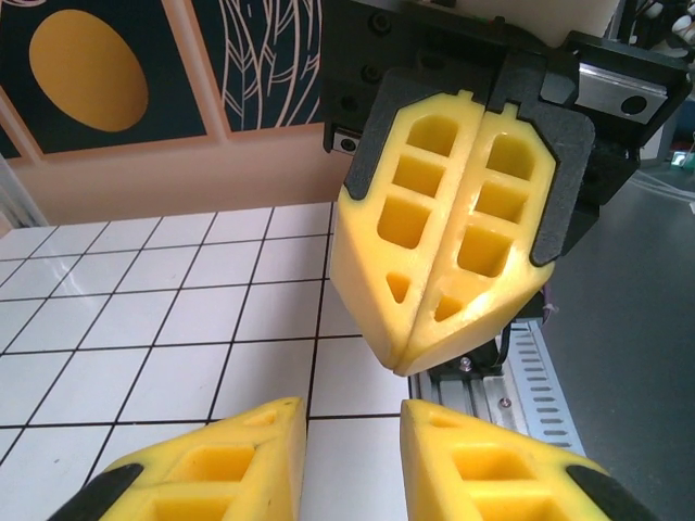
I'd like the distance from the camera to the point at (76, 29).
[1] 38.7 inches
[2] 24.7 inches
[2]
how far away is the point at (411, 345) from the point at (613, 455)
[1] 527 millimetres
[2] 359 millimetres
[2]
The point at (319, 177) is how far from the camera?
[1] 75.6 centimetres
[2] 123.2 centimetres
[1]
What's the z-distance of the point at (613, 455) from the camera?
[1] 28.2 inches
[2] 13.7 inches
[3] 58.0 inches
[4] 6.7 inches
[2]
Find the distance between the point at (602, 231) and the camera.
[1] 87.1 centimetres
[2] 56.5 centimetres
[2]
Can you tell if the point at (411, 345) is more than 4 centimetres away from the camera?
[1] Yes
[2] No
[1]
